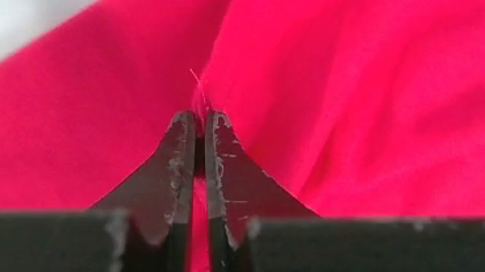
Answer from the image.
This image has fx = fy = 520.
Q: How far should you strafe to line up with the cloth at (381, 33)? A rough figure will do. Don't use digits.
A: Sixty-one millimetres right.
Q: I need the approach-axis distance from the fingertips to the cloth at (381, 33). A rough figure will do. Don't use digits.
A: Thirty-six millimetres.
